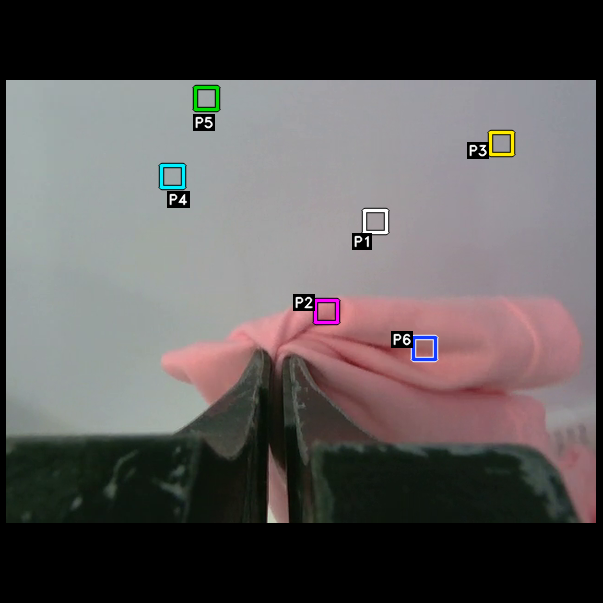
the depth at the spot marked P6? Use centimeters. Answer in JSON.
{"value_cm": 16.6}
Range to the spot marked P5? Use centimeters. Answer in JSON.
{"value_cm": 24.1}
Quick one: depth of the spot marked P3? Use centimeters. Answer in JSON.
{"value_cm": 22.6}
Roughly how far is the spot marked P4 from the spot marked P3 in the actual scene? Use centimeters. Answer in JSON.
{"value_cm": 21.4}
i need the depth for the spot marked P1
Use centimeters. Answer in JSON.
{"value_cm": 27.8}
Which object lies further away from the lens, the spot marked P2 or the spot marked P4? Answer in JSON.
{"value": "spot marked P4"}
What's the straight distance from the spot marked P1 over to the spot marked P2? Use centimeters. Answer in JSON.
{"value_cm": 13.8}
